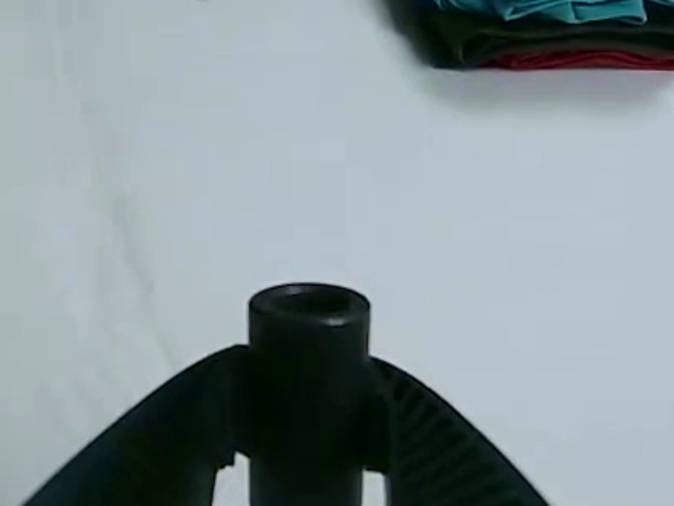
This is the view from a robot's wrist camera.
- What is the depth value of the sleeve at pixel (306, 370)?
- 12.1 cm
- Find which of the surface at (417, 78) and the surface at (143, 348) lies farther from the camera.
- the surface at (417, 78)
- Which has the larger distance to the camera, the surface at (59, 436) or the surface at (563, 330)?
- the surface at (563, 330)
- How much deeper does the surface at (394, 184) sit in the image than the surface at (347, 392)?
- 22.1 cm
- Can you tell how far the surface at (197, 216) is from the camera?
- 30.8 cm
